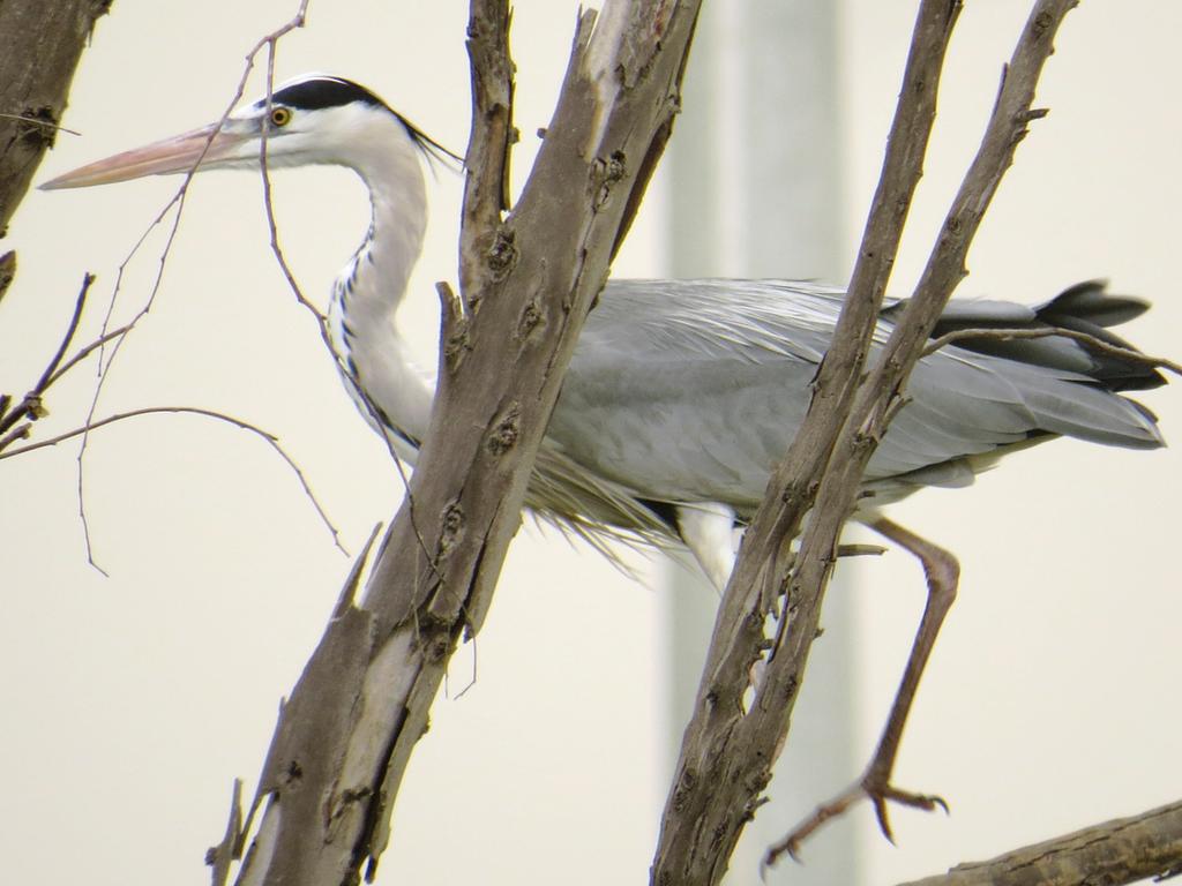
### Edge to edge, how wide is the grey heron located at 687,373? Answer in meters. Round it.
0.18 meters

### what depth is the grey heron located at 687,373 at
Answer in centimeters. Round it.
143 centimeters

